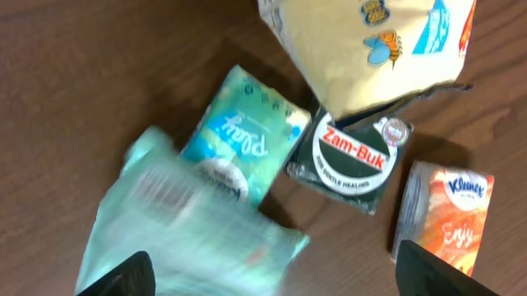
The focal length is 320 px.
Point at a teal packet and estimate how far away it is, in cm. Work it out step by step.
Position in the image: (254, 124)
Edges: (216, 184), (274, 89)
Apparent size = sqrt((274 - 216)^2 + (184 - 89)^2) = 111 px
Real size ≈ 6.1 cm
Distance = focal length * real size / apparent size = 320 * 6.1 / 111 = 17.6 cm
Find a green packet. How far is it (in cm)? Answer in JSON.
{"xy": [344, 161], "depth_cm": 19.2}
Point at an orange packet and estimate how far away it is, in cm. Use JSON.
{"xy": [447, 192], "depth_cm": 20.4}
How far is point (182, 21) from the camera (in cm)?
19.1
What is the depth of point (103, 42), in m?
0.18
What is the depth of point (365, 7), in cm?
14.6
